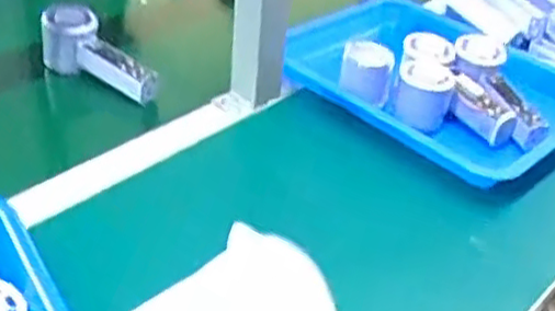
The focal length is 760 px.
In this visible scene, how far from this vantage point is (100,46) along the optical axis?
2.717ft

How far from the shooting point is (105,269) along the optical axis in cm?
90.1

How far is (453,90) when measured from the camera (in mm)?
760

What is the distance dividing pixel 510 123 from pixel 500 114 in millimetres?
15

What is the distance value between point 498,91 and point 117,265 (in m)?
0.473

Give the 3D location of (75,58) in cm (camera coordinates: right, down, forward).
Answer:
(-22.0, -10.6, 83.3)

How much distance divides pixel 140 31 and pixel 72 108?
809mm

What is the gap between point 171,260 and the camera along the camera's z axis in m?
0.884

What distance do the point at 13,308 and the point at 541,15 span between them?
68.9 centimetres

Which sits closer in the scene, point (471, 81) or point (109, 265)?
point (471, 81)

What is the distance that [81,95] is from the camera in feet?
2.861

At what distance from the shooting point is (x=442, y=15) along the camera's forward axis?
94.6cm

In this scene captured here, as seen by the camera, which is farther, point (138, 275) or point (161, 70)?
point (161, 70)

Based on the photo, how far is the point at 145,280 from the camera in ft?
2.959

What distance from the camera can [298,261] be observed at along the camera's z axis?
31.5 cm

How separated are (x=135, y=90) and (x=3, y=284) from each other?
0.288 metres

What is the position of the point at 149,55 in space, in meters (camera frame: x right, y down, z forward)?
(-0.293, -0.230, 1.754)

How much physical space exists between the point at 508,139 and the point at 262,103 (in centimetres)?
26.5

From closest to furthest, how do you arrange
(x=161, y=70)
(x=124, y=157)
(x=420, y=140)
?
(x=420, y=140), (x=124, y=157), (x=161, y=70)

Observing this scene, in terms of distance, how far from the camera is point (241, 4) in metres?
0.743

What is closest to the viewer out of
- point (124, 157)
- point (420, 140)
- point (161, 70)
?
point (420, 140)

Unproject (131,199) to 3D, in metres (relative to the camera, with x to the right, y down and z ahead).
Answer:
(-0.162, 0.049, 0.848)

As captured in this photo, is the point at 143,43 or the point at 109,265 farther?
the point at 143,43
